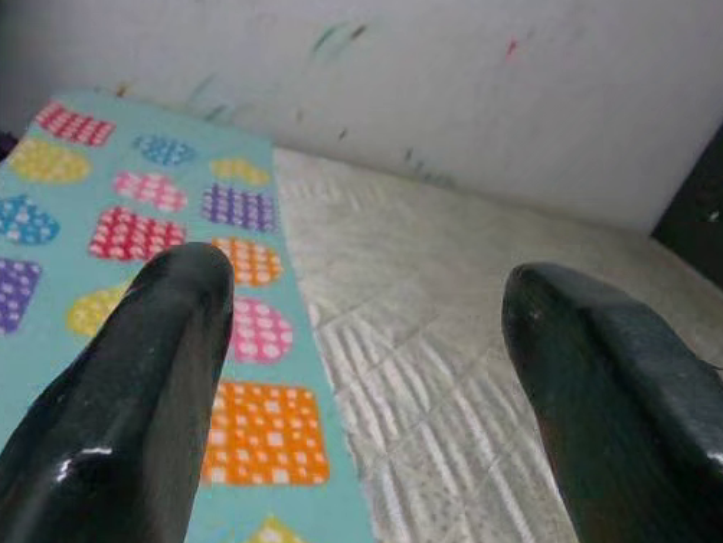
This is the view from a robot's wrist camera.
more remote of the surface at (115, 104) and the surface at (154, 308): The surface at (115, 104).
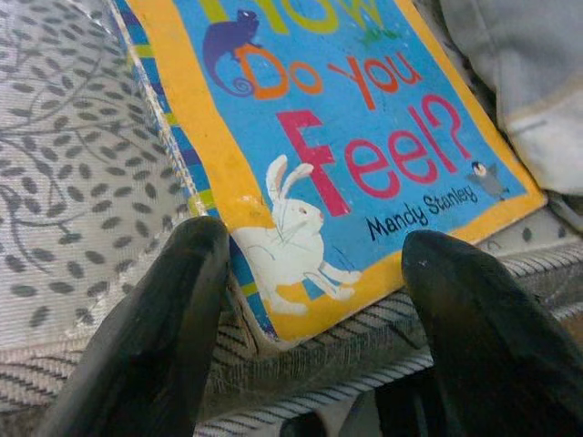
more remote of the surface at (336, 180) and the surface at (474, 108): The surface at (474, 108).
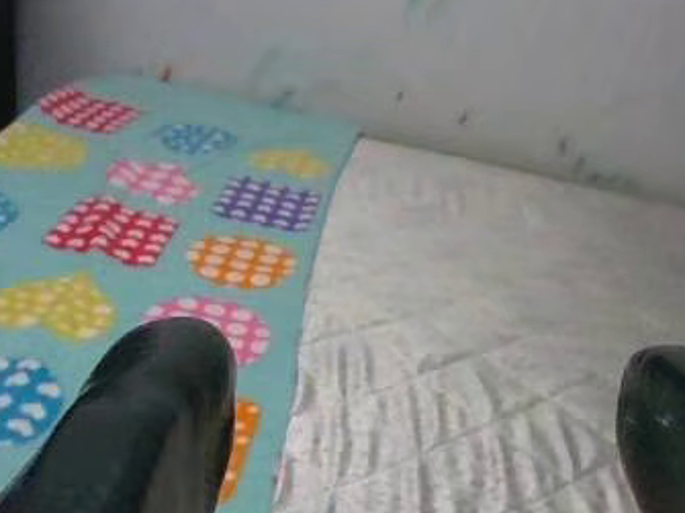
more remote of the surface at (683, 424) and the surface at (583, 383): The surface at (583, 383).
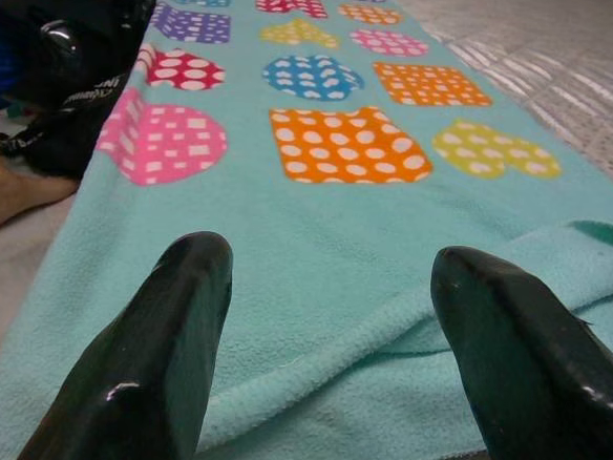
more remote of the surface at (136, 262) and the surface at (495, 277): The surface at (136, 262).
